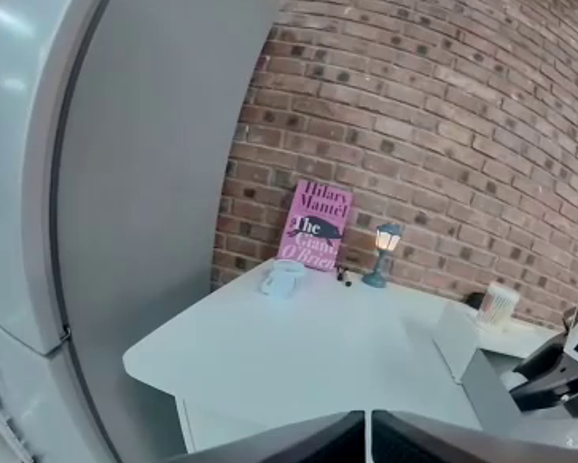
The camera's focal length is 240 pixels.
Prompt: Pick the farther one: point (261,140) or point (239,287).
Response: point (261,140)

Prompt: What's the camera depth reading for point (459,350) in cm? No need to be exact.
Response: 26

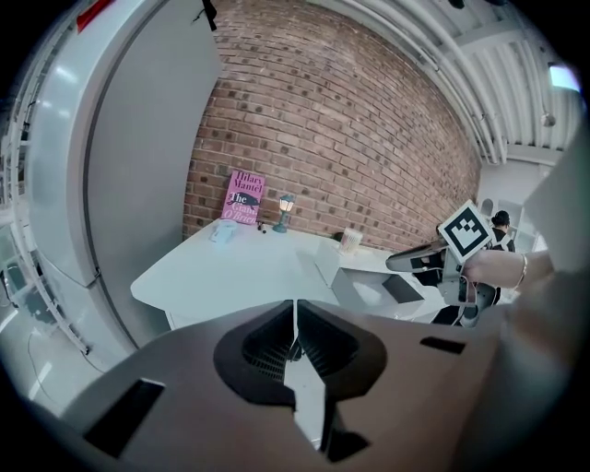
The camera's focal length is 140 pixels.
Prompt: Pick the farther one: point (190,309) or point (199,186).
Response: point (199,186)

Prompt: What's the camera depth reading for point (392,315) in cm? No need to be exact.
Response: 24

